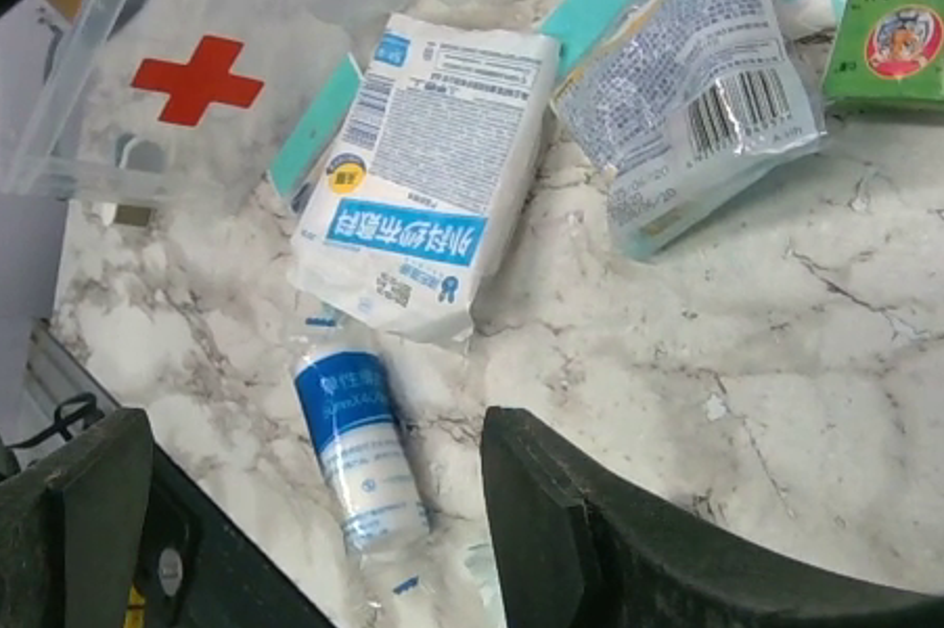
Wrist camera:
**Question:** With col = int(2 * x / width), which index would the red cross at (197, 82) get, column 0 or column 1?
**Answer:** column 0

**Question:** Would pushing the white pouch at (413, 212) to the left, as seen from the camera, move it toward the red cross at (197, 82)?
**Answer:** yes

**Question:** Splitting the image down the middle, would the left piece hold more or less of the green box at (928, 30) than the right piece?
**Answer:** less

